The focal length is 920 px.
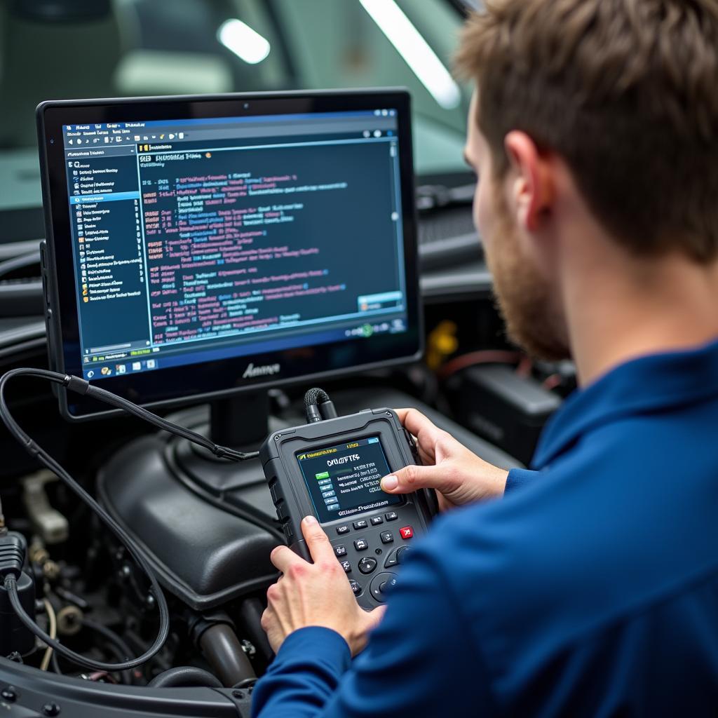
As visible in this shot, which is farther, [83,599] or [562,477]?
[83,599]

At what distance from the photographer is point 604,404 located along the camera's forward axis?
640 mm

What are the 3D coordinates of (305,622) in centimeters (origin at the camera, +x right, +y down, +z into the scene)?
(-5, 24, 83)

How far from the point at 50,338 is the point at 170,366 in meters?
0.15

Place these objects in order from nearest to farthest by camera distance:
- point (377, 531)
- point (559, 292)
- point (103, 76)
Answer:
point (559, 292)
point (377, 531)
point (103, 76)

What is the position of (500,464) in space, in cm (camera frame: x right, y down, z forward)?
(19, 14, 126)

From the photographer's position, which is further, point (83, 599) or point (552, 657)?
point (83, 599)

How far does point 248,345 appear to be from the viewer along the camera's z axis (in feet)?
3.85

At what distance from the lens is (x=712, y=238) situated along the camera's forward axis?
2.15ft

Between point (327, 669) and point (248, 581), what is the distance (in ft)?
0.99

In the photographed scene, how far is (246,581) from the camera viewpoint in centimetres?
106

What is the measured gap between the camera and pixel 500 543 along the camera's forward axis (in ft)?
1.93

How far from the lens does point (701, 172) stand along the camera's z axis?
25.5 inches

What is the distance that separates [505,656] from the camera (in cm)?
58

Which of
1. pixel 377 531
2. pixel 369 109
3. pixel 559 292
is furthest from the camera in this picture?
pixel 369 109

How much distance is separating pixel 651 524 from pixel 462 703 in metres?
0.17

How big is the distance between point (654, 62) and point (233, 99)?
0.61 metres

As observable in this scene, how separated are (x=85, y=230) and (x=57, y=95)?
1.05 metres

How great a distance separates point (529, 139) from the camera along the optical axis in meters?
0.68

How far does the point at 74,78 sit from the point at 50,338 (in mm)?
1155

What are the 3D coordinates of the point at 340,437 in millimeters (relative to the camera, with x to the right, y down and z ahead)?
(-21, 89, 1038)

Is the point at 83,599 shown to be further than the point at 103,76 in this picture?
No

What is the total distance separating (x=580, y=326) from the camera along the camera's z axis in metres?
0.70
